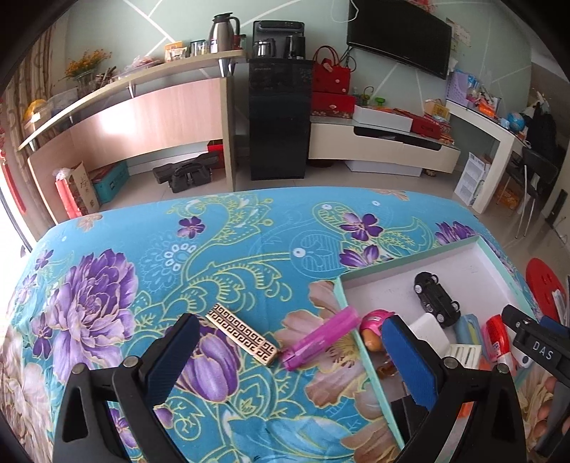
Which is farther from the spot the photo was taken from, the surface at <266, 193> or the surface at <437, 120>? -> The surface at <437, 120>
From the camera, how far is the surface at <242, 411>? A rough figure will do. -> 6 inches
Estimate the camera's range to the surface at <330, 278>. A rough figure will do. -> 10 inches
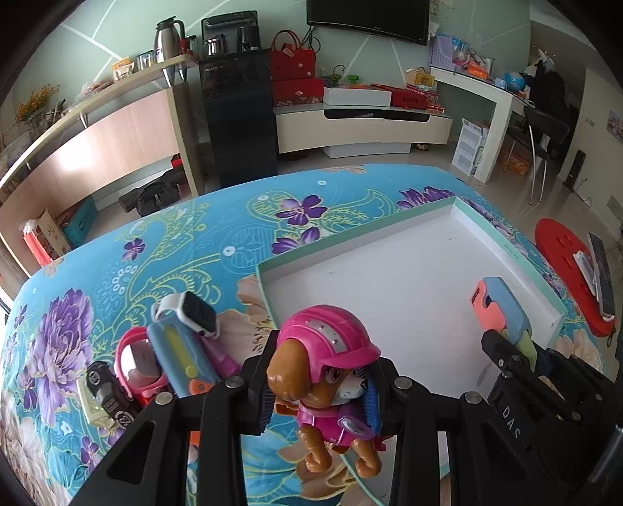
Which is farther from the spot the photo was taken from, the surface at <353, 408> or the surface at <487, 141>? -> The surface at <487, 141>
From the camera, how far is the surface at <290, 111>? A rough figure will do. -> 40 inches
Estimate the camera's range to the surface at <237, 145>. A rough figure will do. -> 40 inches
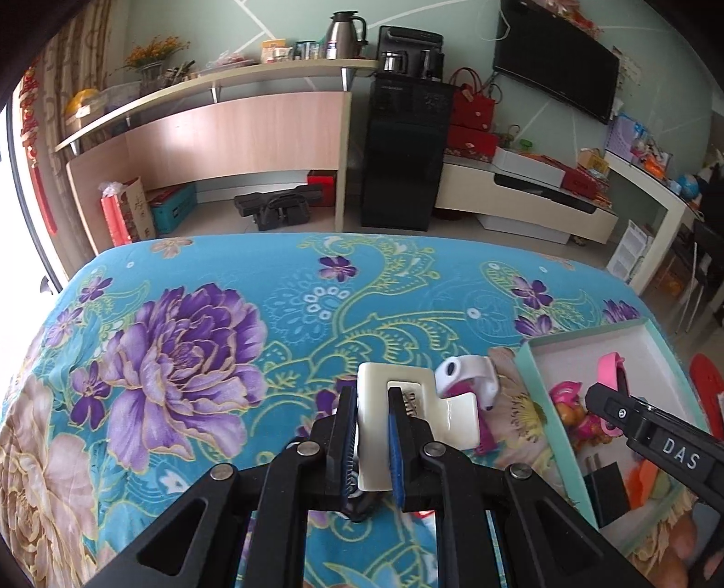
Which is farther from the spot the photo was taken from, the surface at <574, 300> or the surface at <261, 182>? -> The surface at <261, 182>
From the camera, how far is the surface at <194, 217>? A rough figure will do. -> 53 inches
Estimate the camera's range to the surface at <521, 403>. A rough figure will do. -> 8 inches
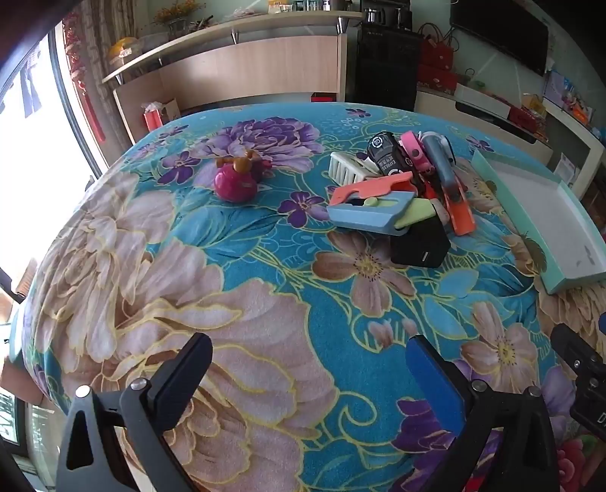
Which is farther from the spot the photo was taken from, the surface at <375, 215> or the surface at <290, 186>? -> The surface at <290, 186>
From the camera, how far is the surface at <491, 214>? A rough figure will do. -> 8 inches
Estimate the camera's range to the surface at <225, 82>. A rough figure will do. -> 43 inches
